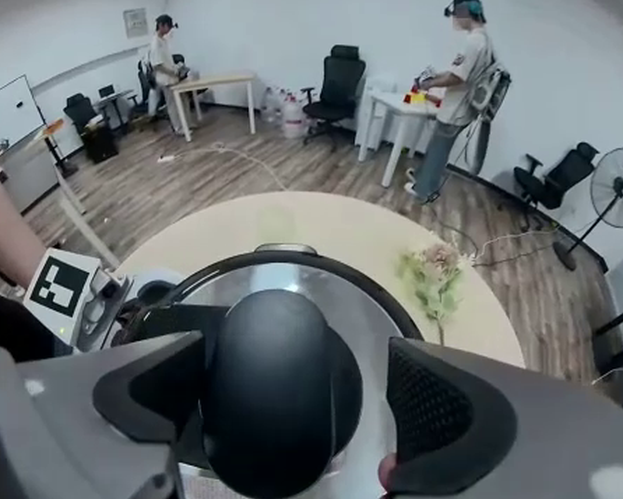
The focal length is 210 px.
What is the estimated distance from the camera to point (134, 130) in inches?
118.77

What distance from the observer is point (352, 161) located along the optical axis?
238.5cm

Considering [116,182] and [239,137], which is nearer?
[116,182]

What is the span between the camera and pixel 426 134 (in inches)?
93.18

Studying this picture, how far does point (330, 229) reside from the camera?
0.557 meters

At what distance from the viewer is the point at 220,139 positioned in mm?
2638

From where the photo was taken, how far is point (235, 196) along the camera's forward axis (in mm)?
1841

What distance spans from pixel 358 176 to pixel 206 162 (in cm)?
177.6

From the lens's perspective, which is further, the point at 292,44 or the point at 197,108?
the point at 197,108

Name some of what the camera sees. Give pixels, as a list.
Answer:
- rounded black handle (277, 393)

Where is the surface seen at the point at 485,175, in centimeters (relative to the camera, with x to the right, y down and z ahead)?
(230.5, -93.9, 227.1)

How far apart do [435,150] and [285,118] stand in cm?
197.7

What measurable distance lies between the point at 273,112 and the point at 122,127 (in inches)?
128.83

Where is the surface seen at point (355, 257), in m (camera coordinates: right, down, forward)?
(0.106, 0.020, 0.504)

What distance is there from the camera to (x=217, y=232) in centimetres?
52.1

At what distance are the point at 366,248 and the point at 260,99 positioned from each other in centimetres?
372.5

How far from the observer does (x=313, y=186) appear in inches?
78.99

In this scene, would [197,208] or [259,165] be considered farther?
[259,165]
